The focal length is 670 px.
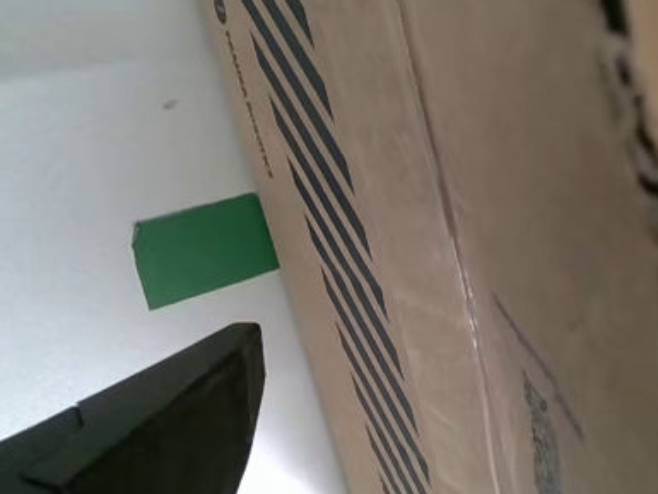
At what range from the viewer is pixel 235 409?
0.096 meters

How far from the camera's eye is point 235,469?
0.318 ft

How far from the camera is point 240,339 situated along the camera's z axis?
0.100 metres

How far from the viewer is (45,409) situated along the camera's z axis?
0.640 ft

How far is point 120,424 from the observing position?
7.3 centimetres

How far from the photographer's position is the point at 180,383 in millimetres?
84

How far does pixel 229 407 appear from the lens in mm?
94

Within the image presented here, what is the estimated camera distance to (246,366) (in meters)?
0.101
